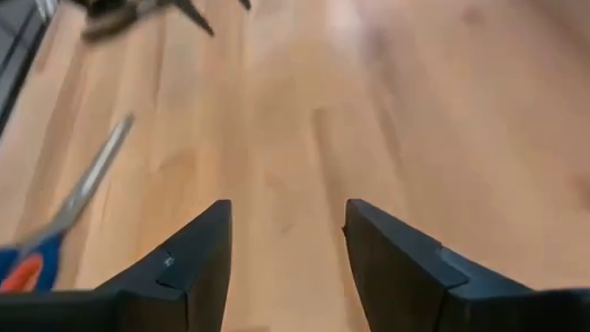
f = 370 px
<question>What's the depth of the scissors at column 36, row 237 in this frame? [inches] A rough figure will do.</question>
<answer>11 in</answer>
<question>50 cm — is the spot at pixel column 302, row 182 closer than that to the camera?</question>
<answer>Yes</answer>
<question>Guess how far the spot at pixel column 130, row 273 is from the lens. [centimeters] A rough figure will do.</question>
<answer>6 cm</answer>
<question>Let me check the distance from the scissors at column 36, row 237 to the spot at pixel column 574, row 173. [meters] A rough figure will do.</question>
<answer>0.35 m</answer>
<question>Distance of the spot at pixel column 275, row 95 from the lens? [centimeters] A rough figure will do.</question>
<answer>28 cm</answer>
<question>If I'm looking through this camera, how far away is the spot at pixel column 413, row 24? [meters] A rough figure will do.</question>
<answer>0.28 m</answer>
